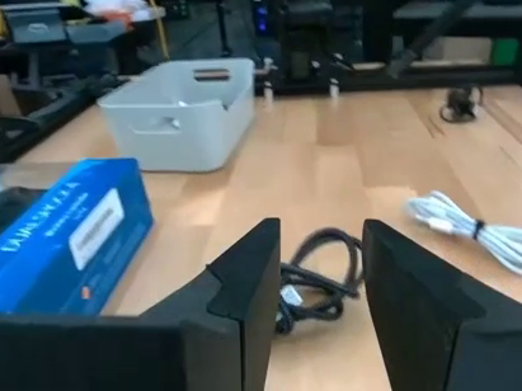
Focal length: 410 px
Q: how far are the fingertips from the white bin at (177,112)? Answer: Approx. 14 inches
